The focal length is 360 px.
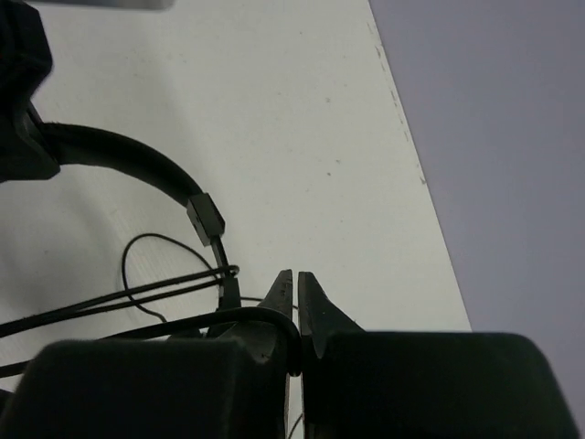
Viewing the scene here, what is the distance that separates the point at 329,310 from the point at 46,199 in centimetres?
32.9

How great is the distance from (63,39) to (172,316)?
29.1 cm

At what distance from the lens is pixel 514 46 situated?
466 mm

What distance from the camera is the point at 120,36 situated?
0.365 m

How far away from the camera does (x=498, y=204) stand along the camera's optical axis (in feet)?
1.869

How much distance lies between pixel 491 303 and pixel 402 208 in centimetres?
25.4

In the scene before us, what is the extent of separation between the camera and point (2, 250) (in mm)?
304

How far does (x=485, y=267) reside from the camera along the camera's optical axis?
0.633 meters

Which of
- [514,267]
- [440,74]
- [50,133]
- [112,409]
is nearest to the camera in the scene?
[112,409]

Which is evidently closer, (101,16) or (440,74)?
(101,16)

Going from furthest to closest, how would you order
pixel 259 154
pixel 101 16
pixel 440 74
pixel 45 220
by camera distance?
1. pixel 440 74
2. pixel 259 154
3. pixel 101 16
4. pixel 45 220

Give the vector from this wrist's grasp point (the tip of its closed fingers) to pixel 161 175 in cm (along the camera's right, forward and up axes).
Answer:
(-6.9, 4.0, 4.8)

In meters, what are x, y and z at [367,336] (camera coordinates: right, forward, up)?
(0.007, 0.035, -0.011)

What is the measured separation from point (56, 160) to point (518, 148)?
55.8 cm

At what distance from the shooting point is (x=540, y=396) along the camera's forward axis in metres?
0.031

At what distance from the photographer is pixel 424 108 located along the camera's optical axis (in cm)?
59.3

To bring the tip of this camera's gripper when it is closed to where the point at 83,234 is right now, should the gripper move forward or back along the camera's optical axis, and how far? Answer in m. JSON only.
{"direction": "forward", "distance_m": 0.190}

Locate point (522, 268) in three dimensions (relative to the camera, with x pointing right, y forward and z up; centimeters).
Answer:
(37.0, 58.5, -7.6)

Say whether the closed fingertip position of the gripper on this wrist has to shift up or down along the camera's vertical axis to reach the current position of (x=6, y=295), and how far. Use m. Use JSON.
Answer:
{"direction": "down", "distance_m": 0.040}

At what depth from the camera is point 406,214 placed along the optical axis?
2.002 ft

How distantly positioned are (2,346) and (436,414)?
0.386m

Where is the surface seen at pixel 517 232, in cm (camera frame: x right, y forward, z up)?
(35.1, 56.5, -1.7)

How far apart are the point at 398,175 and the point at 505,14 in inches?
10.14

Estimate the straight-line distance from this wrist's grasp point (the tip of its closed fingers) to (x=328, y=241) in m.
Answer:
0.365

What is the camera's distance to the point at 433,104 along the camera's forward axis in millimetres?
578

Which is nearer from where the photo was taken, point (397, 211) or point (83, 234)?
point (83, 234)

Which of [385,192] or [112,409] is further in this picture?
[385,192]
